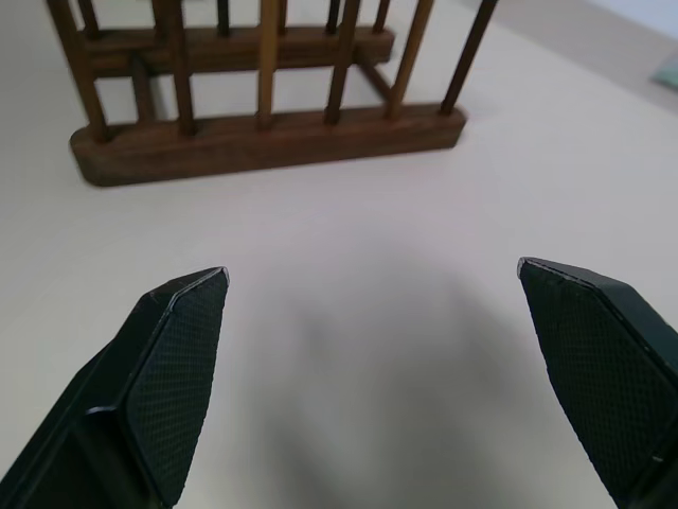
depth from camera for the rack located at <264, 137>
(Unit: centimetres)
20.6cm
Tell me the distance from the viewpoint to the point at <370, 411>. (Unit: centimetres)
13.9cm
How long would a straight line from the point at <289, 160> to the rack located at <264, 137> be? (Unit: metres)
0.019m
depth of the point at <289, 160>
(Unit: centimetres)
21.8cm
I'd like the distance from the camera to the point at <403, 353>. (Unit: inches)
6.0in
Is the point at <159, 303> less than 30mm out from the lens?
no
